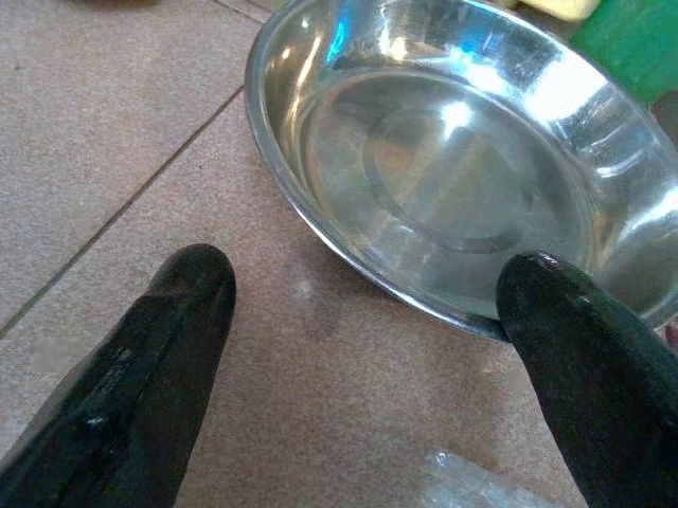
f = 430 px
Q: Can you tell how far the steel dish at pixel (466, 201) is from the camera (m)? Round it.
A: 0.16 m
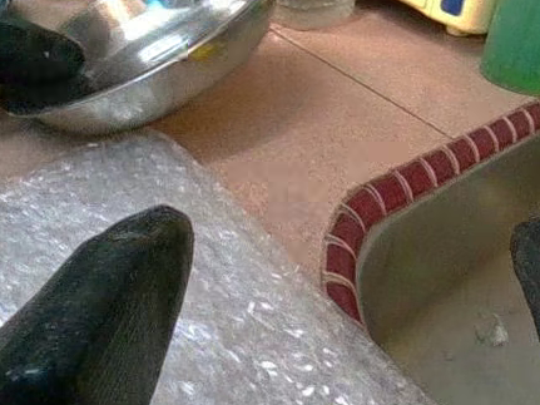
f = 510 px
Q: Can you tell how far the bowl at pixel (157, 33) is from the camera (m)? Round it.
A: 0.32 m
